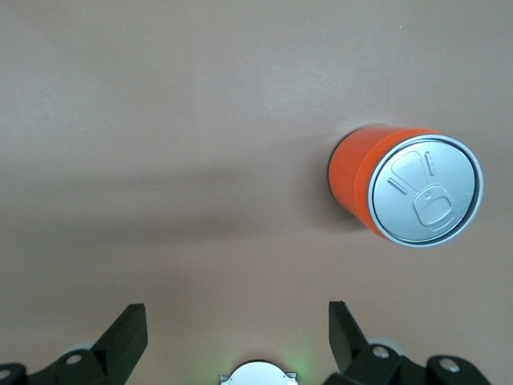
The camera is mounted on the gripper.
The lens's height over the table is 625 millimeters.
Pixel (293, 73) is 0 millimeters above the table.
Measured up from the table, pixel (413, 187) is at 200 millimeters.
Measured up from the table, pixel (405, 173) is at 200 millimeters.
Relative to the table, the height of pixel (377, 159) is 189 millimeters.
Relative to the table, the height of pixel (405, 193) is 200 millimeters.
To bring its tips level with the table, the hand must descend 479 millimeters.
